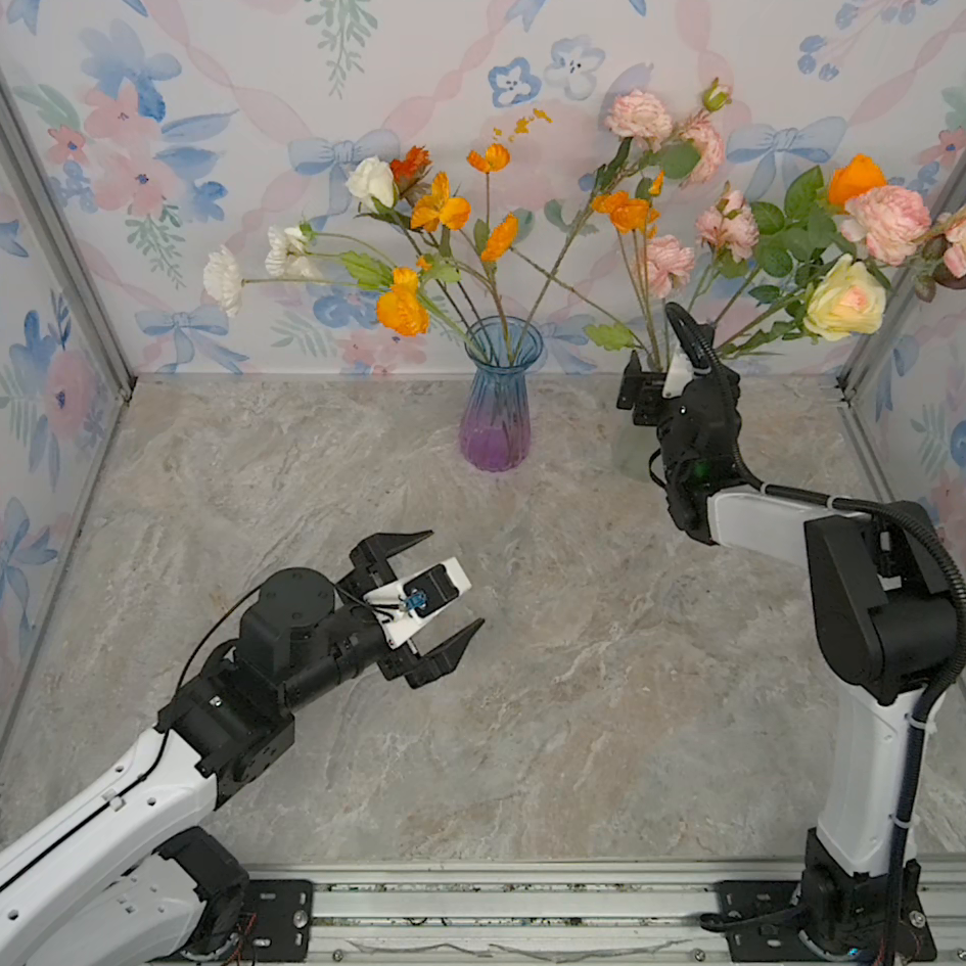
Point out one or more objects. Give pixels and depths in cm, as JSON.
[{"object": "white lisianthus flower stem", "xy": [295, 251], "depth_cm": 81.1}, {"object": "white rose flower stem", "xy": [372, 181], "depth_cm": 83.8}, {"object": "orange-red gerbera flower stem", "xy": [408, 175], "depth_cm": 88.6}, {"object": "blue purple glass vase", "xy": [495, 437], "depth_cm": 108.3}, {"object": "pink carnation flower spray", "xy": [697, 154], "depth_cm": 90.7}]
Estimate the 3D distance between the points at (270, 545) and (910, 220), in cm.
81.6
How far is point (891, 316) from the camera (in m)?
1.137
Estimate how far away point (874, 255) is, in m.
0.702
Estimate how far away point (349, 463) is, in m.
1.132
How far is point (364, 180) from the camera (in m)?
0.835
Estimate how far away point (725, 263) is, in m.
0.907
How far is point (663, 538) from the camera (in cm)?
105.1
